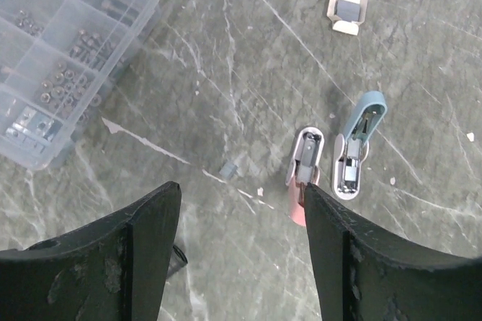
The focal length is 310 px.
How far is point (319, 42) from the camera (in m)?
0.34
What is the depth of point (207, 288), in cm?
30.2
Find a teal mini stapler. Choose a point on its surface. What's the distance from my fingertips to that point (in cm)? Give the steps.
Where the fingertips would meet: pixel (241, 186), depth: about 14.9 cm
Teal mini stapler: pixel (351, 146), depth: about 31.1 cm
Forward = object depth - fingertip depth = 31.1 - 14.9 = 16.2 cm
Right of the fingertips: about 10.3 cm
Down from the fingertips: about -2.1 cm
Distance = sqrt(forward^2 + right^2 + down^2) = sqrt(16.2^2 + 10.3^2 + (-2.1)^2) = 19.3 cm
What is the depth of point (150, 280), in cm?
10.6
